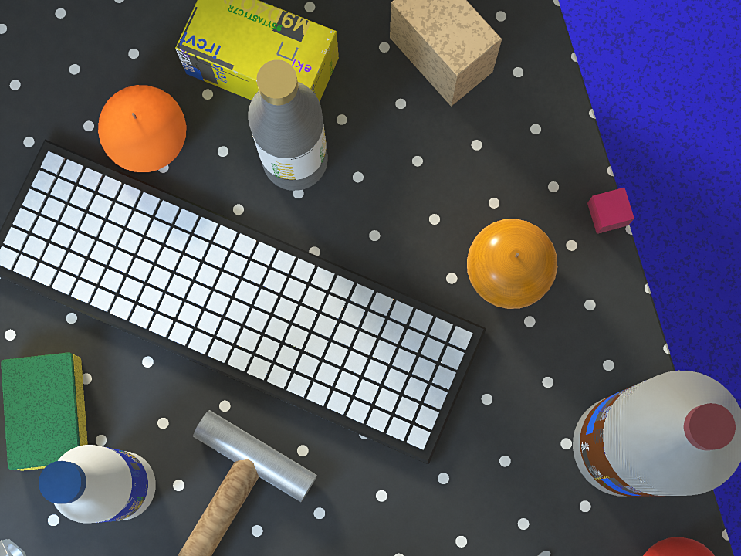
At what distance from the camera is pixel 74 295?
1167 mm

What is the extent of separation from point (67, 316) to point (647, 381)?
1.734ft

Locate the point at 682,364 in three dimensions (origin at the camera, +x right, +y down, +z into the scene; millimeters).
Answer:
(433, 119, 1830)

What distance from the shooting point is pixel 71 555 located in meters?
1.146

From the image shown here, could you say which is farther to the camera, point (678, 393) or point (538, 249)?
point (538, 249)

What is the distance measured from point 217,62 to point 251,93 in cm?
5.5

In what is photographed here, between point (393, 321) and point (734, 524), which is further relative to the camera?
point (734, 524)

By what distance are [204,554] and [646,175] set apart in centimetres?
99.7

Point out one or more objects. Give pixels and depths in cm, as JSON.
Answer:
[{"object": "box", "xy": [252, 40], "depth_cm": 114.8}, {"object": "hammer", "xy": [240, 479], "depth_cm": 113.1}]

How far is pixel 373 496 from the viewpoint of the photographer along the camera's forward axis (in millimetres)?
1154

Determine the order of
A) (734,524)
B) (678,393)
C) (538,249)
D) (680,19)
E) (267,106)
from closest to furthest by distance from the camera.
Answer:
(678,393) → (267,106) → (538,249) → (734,524) → (680,19)

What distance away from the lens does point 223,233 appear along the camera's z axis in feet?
3.858

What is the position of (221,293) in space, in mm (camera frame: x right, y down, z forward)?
(-133, 14, 1170)

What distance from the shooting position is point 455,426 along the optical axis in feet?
3.819

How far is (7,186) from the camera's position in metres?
1.201

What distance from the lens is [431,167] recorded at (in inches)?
47.37

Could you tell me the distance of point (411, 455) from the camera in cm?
114.7

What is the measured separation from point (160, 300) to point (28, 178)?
16.4 centimetres
